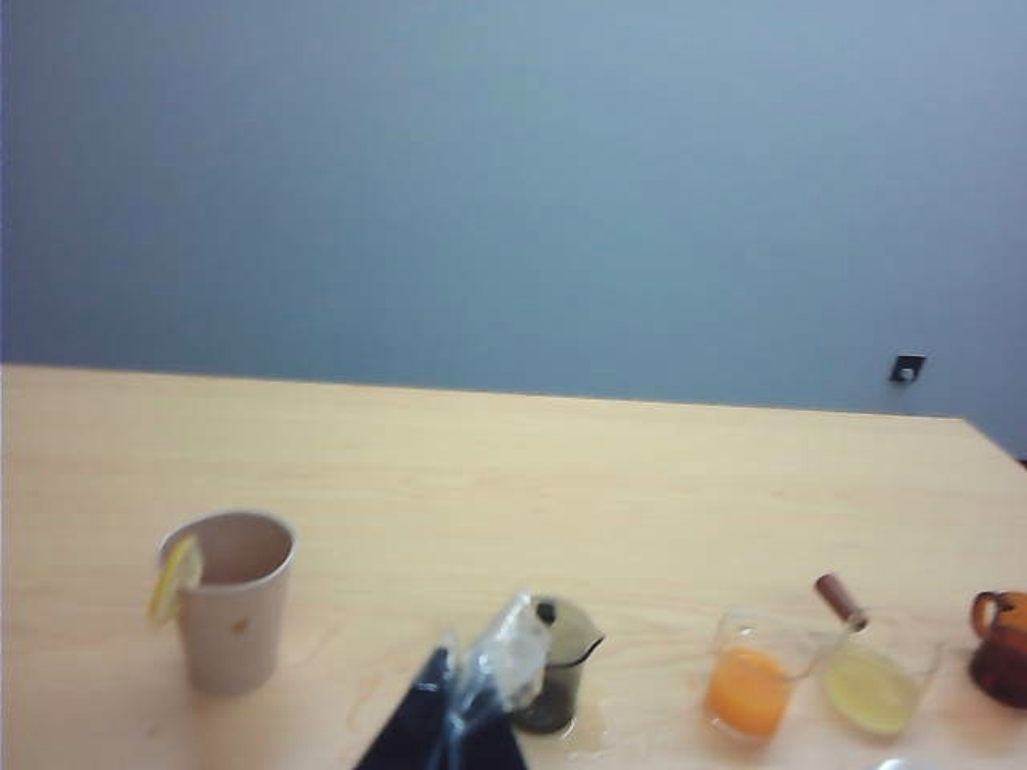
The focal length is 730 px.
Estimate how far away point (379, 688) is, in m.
0.472
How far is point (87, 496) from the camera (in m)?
0.608
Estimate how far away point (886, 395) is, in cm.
230.4
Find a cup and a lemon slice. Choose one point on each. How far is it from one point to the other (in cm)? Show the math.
Cup: pixel (230, 616), depth ≈ 41.8 cm
Lemon slice: pixel (183, 568), depth ≈ 40.3 cm
Offset in the image plane ≈ 3.7 cm
Depth offset = 41.8 − 40.3 = 1.5 cm
Distance = √(offset in the image plane² + depth offset²) = √(3.7² + 1.5²) = 4.0 cm
